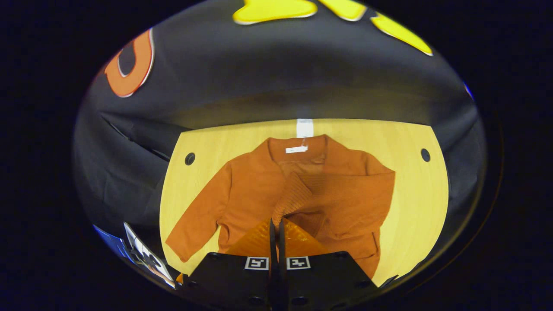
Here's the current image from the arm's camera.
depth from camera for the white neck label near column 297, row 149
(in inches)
around 14.8in
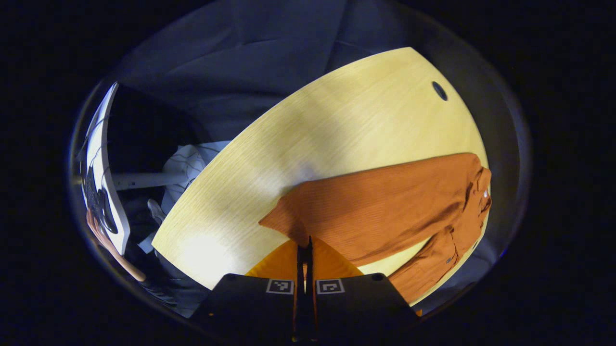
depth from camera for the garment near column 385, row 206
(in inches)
around 6.0in
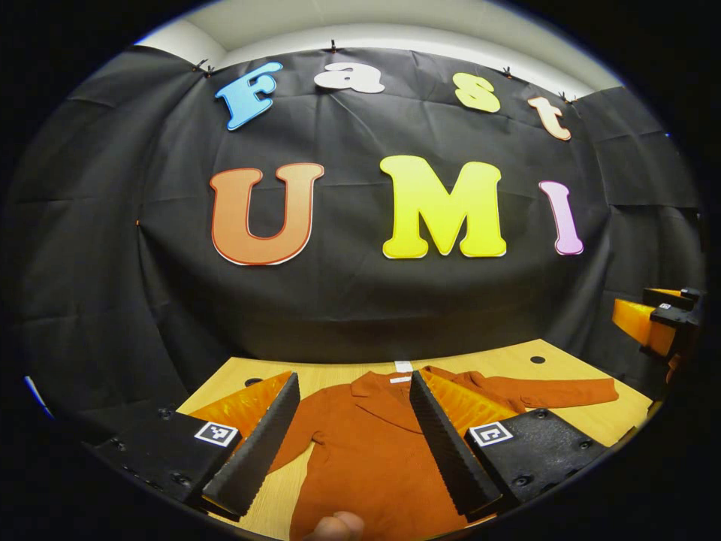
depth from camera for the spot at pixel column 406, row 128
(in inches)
around 22.7in
